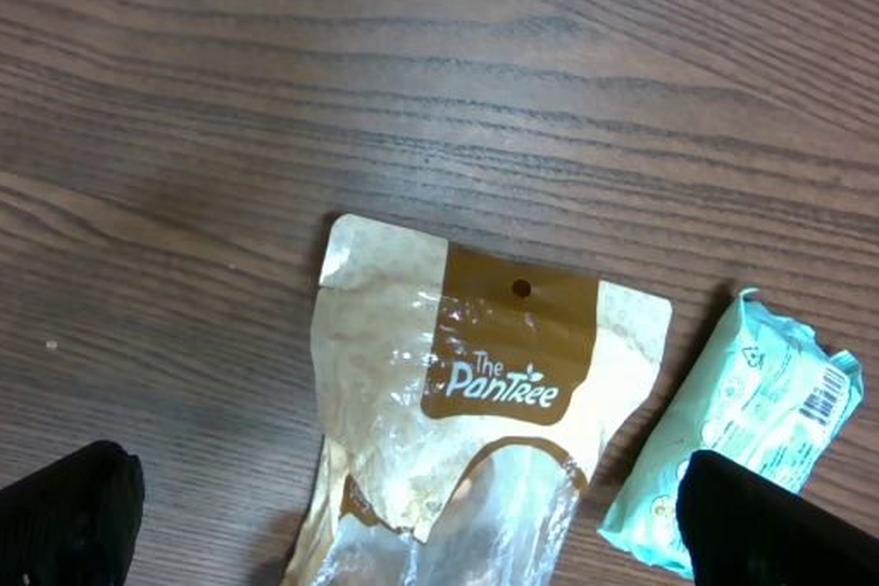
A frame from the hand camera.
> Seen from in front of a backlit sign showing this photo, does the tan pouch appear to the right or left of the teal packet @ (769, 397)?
left
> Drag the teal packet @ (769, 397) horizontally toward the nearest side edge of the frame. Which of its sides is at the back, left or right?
left
